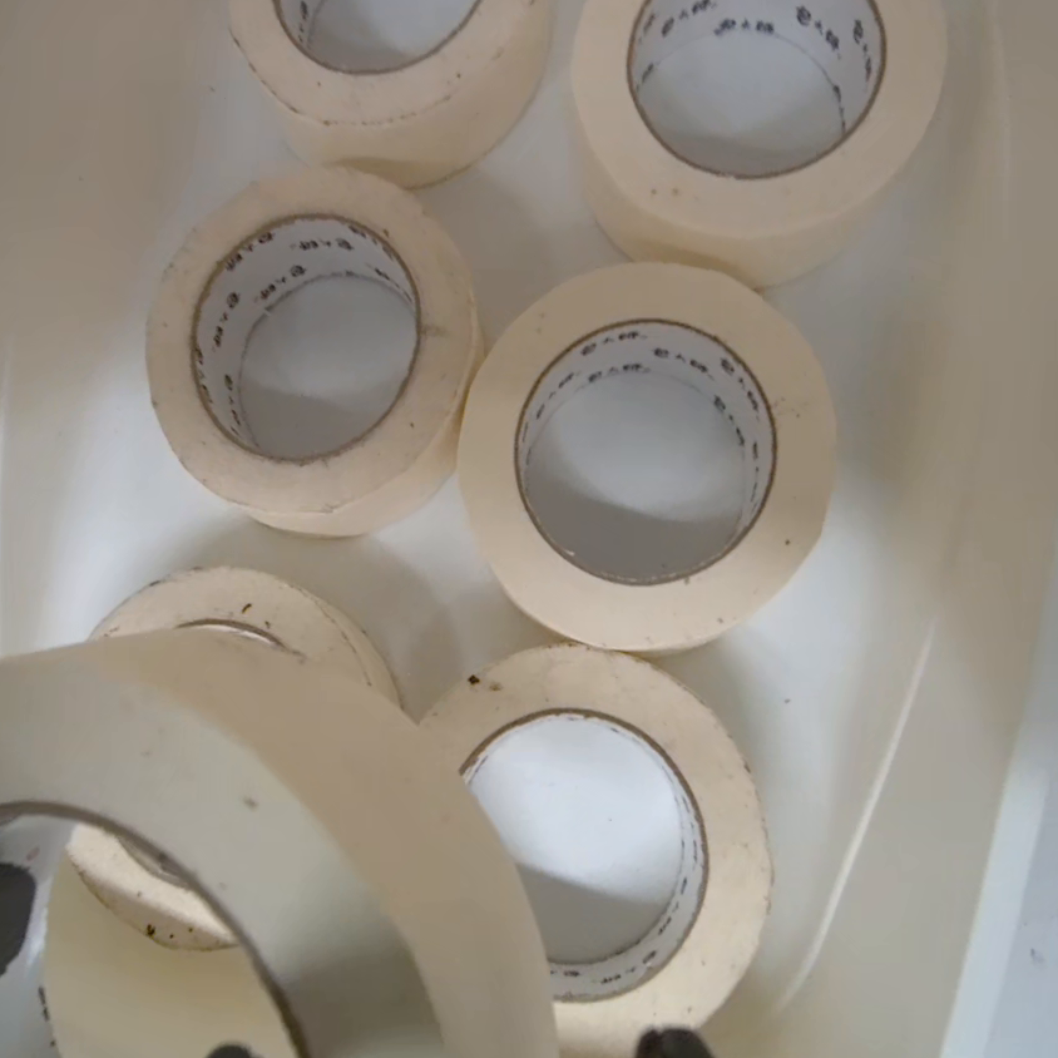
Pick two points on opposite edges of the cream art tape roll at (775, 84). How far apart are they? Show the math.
Physical size: about 11.8 cm
Edges: (576, 39), (930, 120)
Apparent size = sqrt((930 - 576)^2 + (120 - 39)^2) = 363 px
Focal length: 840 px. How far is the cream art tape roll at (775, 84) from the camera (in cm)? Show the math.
Depth = focal length * physical size / apparent size = 840 * 11.8 / 363 = 27.3 cm
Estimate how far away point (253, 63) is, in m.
0.302
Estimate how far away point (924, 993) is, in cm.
20.3
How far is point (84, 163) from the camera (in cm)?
31.1
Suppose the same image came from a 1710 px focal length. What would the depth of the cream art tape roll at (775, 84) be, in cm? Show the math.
Depth = focal length * physical size / apparent size = 1710 * 11.8 / 363 = 55.6 cm
